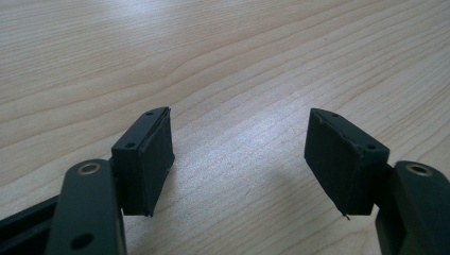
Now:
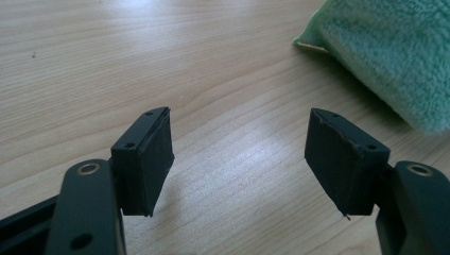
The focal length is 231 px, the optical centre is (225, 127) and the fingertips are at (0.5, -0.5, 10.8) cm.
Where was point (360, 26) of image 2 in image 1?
out of view
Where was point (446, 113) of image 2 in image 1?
out of view
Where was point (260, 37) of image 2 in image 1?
[253, 2]
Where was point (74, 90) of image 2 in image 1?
[36, 59]
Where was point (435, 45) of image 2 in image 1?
out of view
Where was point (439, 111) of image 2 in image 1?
out of view
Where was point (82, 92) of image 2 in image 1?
[45, 61]
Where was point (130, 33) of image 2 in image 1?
out of view
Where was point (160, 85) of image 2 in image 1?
[138, 53]
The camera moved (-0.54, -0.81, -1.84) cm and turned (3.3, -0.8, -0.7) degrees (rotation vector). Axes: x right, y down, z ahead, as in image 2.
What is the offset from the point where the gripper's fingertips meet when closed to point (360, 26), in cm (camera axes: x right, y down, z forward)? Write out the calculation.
Same point in image 1: out of view, so can't triangulate
Estimated depth ~ 15.7 cm
Right of the camera ~ 9.3 cm
Down from the camera ~ -7.0 cm
From the fingertips = (right, down, depth) - fingertips = (9.3, -7.0, 15.7) - (0.5, -0.5, 10.8) = (8.8, -6.5, 4.9) cm
Would the fingertips close on that exact spot? no
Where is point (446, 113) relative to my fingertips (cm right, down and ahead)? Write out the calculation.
Same point in image 1: out of view, so can't triangulate
Estimated depth ~ 14.4 cm
Right of the camera = (x - centre x) * depth / focal length = (446 - 225) * 14.4 / 231 = 13.8 cm
Down from the camera = (y - centre y) * depth / focal length = (113 - 127) * 14.4 / 231 = -0.9 cm
From the fingertips = (right, down, depth) - fingertips = (13.8, -0.9, 14.4) - (0.5, -0.5, 10.8) = (13.3, -0.4, 3.6) cm
Would the fingertips close on that exact spot? no
